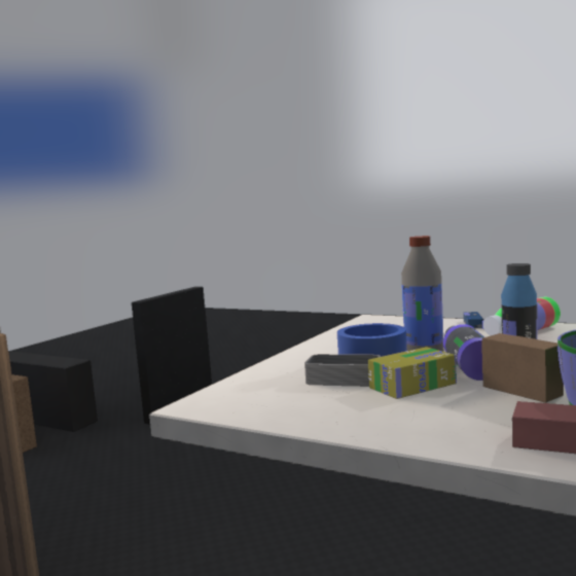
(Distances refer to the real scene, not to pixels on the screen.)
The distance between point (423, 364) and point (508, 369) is 9.5 cm.
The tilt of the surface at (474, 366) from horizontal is 90°.
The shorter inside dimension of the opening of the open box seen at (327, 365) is 4.5 cm.
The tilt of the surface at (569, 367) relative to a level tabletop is 83°.
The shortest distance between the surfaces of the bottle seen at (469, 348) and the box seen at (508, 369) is 0.6 cm.
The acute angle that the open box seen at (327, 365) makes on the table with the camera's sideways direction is 18°.
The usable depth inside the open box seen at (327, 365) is 2.5 cm.
